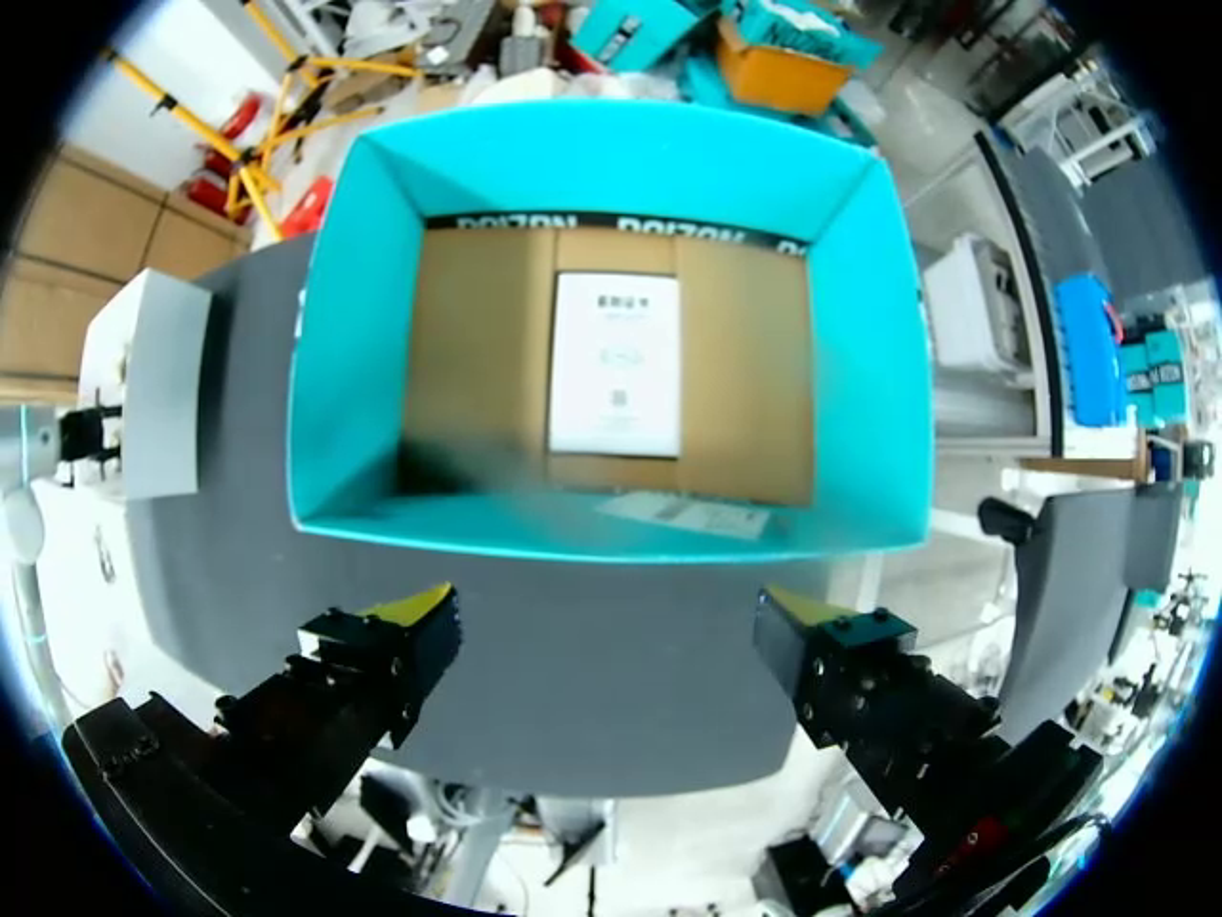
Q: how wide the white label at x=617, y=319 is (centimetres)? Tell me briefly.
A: About 11.2 cm across.
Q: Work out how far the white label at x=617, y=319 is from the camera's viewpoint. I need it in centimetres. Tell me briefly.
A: Close to 34.7 cm.
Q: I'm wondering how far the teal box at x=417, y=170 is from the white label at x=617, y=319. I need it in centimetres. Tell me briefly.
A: approx 22.7 cm
